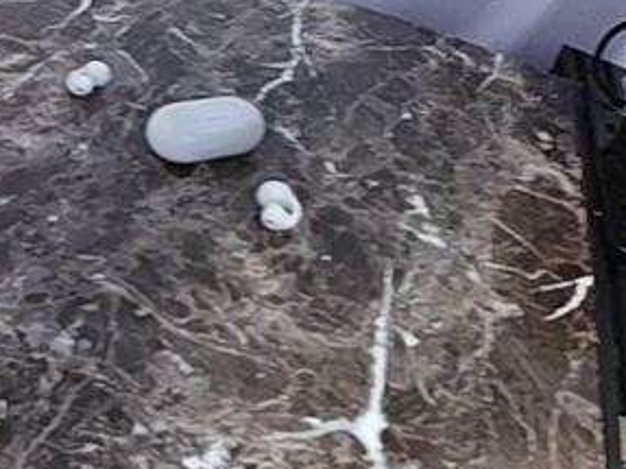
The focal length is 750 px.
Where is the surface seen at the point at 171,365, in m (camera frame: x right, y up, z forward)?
(-0.059, -0.054, 0.304)

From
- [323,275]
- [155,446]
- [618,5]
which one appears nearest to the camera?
[155,446]

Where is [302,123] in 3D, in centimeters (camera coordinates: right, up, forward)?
(-0.7, 6.9, 46.0)

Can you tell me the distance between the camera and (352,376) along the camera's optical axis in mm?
322

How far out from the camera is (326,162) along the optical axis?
0.43 m

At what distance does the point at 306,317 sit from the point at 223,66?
21.8cm

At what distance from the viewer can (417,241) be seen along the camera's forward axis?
1.313ft

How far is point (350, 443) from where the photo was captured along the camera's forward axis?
295 mm

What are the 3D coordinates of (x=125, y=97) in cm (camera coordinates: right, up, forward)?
(-11.3, 8.3, 43.8)

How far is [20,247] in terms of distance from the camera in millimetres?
332

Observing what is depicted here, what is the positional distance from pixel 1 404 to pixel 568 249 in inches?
12.71

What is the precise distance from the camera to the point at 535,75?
60.2 cm

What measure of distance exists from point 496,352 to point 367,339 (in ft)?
0.22

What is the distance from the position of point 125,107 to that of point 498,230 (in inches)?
9.07

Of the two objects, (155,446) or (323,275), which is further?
(323,275)

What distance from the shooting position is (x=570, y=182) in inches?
19.23

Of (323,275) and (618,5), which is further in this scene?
(618,5)

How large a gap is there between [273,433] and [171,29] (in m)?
0.33

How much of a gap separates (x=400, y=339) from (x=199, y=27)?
29.4 centimetres

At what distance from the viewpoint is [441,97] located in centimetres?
53.1

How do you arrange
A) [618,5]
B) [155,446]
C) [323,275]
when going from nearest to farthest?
[155,446]
[323,275]
[618,5]

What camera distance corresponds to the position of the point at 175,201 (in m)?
0.38

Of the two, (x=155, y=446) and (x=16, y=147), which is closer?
(x=155, y=446)
